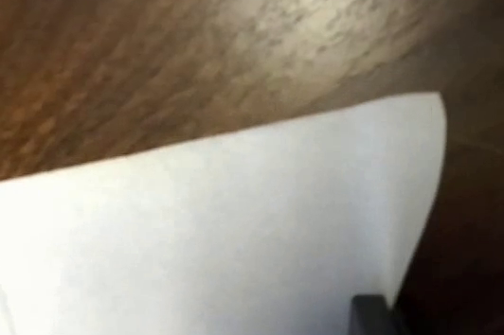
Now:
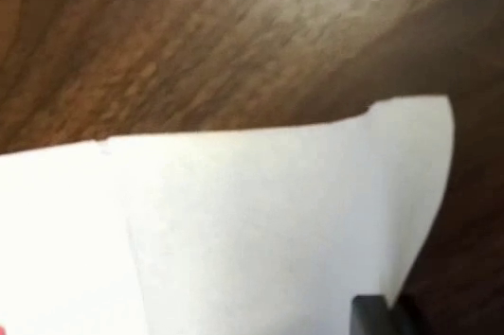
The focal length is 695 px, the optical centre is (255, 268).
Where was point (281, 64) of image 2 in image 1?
[200, 127]
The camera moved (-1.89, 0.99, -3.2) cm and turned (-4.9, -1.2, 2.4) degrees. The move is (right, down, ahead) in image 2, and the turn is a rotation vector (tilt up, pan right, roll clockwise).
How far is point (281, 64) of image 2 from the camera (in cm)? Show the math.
In image 1: (200, 127)
Lens distortion: small
Corrected for the turn = (200, 127) rotated by (4.9, 1.2, -2.4) degrees = (206, 66)
Shift in x = 206 - 281 = -75 px
Pixels from centre = 206 - 255 = -49 px
Depth = (focal length * move right - pixels from centre * move ahead) / shift = (695 * (-1.89) - (-49) * (-3.2)) / (-75) = (-1313.55 - 156.8) / (-75) = -1470.35 / (-75) = 19.6 cm
